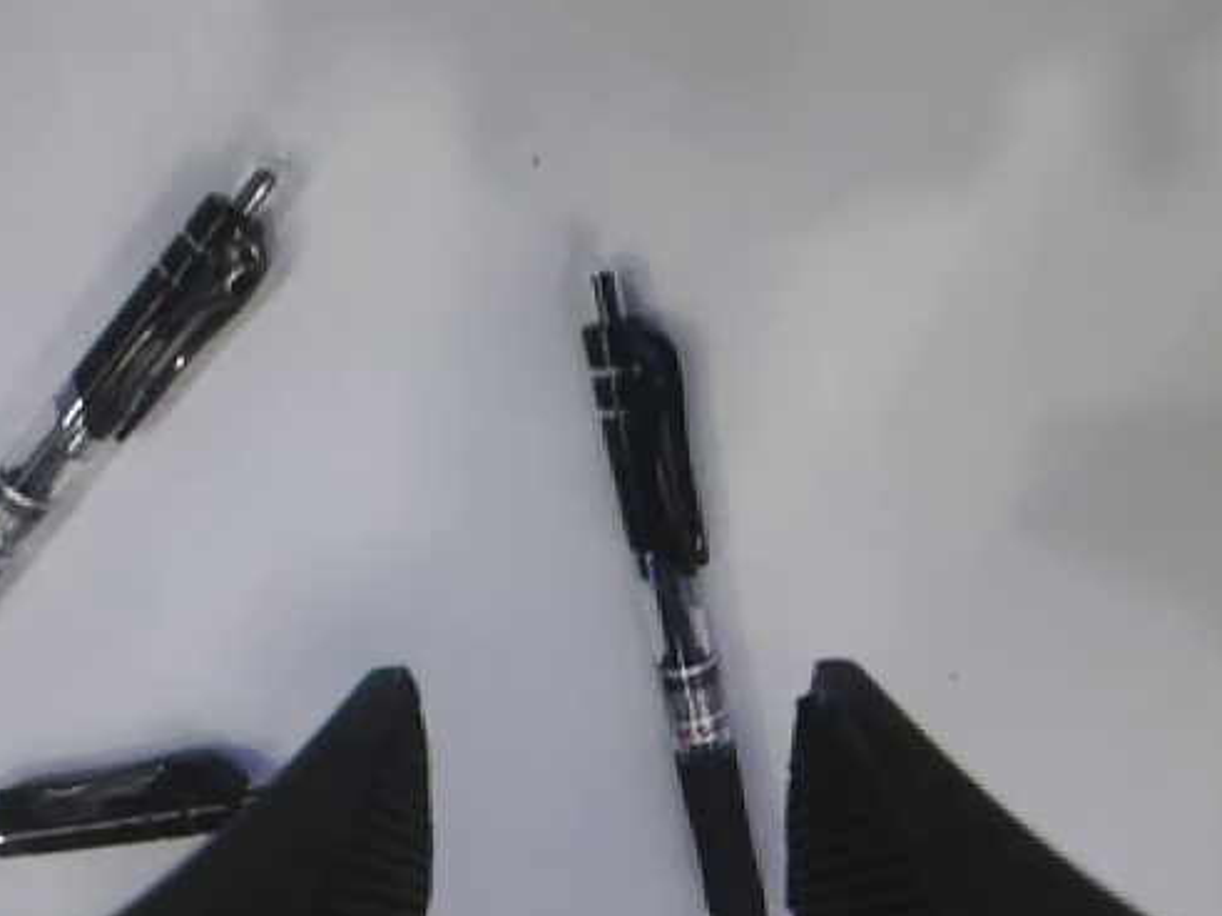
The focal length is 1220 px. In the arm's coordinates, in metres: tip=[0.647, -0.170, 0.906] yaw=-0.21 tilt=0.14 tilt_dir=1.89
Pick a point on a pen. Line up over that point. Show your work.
Pen: at (635, 364)
Spot straight below the gripper: (629, 419)
Error right in the image ~ 0.001 m
Error up in the image ~ 0.010 m
Image right, in the arm's axes = (cos(yaw), sin(yaw)) = (cos(-0.21), sin(-0.21)) = (0.978, -0.208)
Image up, in the arm's axes = (-sin(yaw), cos(yaw)) = (0.208, 0.978)
Move = error right * image right + error up * image up = 0.001 * (0.978, -0.208) + 0.010 * (0.208, 0.978) = (0.003, 0.010) m
Target = tip + move = (0.647, -0.170) + (0.003, 0.010) = (0.650, -0.160) m
Distance to move = sqrt(0.003**2 + 0.010**2) = 0.010 m
Lined up before the move (within 0.02 m)? 0.010 < 0.02, so yes
